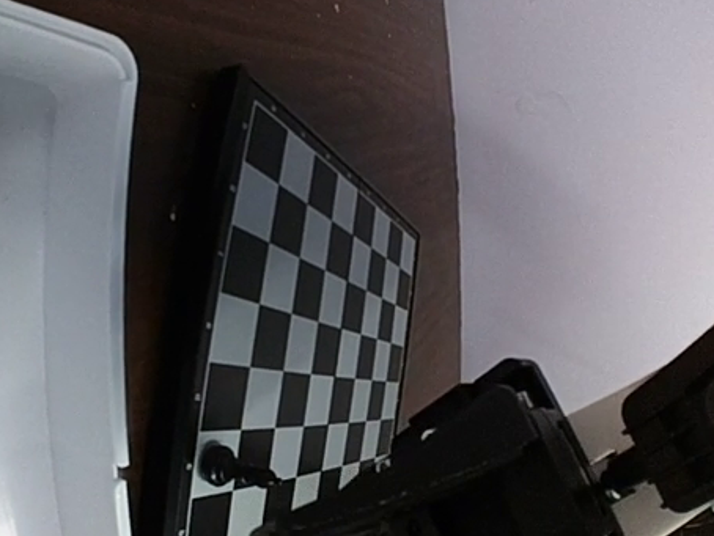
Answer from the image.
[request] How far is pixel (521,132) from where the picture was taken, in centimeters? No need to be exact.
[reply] around 69 centimeters
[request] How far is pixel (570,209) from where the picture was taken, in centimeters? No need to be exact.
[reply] around 68 centimeters
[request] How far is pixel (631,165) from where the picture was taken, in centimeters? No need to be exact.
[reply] around 64 centimeters
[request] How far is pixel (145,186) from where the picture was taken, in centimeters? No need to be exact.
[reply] around 21 centimeters
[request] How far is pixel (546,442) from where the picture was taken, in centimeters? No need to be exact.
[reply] around 13 centimeters
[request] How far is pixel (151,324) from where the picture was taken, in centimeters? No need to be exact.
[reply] around 21 centimeters
